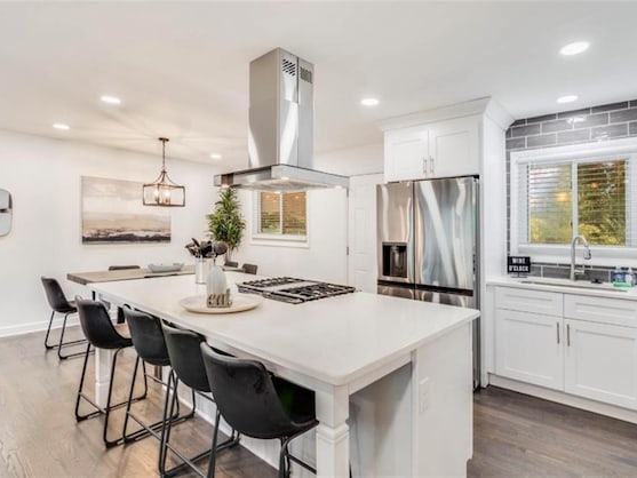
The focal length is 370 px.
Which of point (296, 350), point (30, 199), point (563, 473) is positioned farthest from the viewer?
point (30, 199)

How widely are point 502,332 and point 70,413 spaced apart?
3479 mm

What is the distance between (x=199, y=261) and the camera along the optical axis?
2989 millimetres

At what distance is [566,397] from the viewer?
2.87m

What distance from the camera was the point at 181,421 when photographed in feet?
8.59

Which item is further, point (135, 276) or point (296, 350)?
point (135, 276)

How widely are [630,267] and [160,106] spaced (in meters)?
4.44

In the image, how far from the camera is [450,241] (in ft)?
10.6

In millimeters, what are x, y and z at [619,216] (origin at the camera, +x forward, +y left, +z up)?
(3135, -2622, 193)

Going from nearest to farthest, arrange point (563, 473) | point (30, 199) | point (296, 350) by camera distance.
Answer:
1. point (296, 350)
2. point (563, 473)
3. point (30, 199)

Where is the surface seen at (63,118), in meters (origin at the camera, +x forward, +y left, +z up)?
(4.00, 2.73, 1.29)

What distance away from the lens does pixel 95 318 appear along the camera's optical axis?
7.79 feet

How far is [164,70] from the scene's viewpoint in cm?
275

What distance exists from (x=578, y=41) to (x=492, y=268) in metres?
1.90

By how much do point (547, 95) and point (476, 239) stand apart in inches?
51.7

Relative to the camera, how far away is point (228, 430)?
8.05 feet

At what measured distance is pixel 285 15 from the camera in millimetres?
2009

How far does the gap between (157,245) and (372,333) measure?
5238 millimetres

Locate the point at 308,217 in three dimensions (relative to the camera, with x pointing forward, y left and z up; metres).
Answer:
(5.70, 0.16, 0.33)

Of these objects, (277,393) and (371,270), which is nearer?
(277,393)

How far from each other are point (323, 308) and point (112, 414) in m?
1.90

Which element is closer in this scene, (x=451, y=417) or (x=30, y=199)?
(x=451, y=417)

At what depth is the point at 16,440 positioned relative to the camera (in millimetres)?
2385
